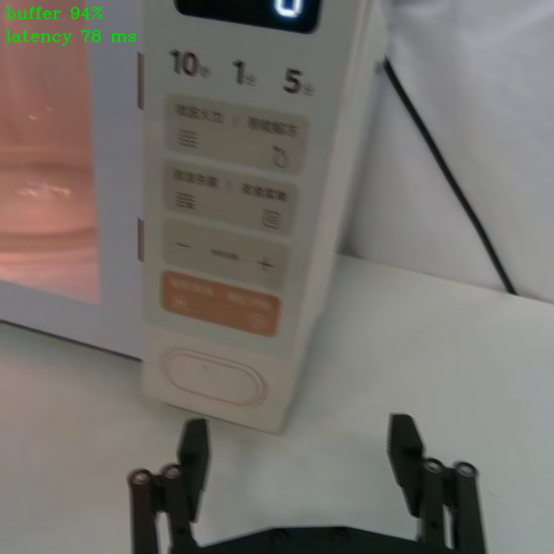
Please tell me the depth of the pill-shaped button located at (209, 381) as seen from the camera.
approx. 24.3 cm
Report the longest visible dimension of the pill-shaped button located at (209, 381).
approx. 5.7 cm
